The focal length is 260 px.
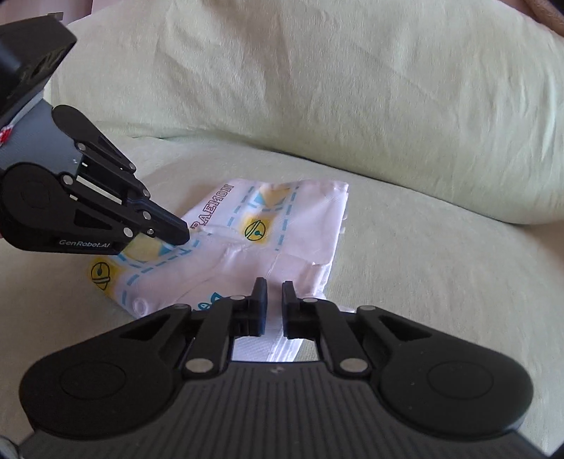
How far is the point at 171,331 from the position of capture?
0.070 meters

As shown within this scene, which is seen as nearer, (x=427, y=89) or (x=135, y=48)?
(x=427, y=89)

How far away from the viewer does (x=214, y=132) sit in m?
0.510

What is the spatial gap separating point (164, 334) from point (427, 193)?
461mm

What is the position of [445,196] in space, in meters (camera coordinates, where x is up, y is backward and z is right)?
(0.054, -0.394, 0.297)

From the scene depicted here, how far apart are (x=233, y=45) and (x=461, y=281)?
520 millimetres

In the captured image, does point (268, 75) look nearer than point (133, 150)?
Yes

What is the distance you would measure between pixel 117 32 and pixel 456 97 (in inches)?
29.59

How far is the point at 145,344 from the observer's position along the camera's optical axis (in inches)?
2.37

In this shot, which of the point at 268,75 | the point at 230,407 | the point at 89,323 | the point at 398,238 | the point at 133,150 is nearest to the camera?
the point at 230,407

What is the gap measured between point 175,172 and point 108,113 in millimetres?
335

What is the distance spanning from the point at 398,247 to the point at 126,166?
0.994 feet

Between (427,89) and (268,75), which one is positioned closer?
(427,89)

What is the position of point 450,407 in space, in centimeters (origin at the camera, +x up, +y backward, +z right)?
(-3.7, -3.5, 3.6)

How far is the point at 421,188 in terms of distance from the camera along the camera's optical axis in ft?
1.336

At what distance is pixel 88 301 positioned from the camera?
21.0 cm

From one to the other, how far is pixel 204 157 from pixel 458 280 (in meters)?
0.485

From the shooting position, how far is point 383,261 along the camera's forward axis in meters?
0.278

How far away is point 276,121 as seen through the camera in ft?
1.511

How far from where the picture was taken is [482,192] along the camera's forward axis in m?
0.358

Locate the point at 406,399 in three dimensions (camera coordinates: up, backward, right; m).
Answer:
(-0.036, -0.041, 0.027)

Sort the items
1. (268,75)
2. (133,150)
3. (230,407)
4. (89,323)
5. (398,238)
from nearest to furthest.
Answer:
1. (230,407)
2. (89,323)
3. (398,238)
4. (268,75)
5. (133,150)

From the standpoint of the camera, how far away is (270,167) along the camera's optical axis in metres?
0.456
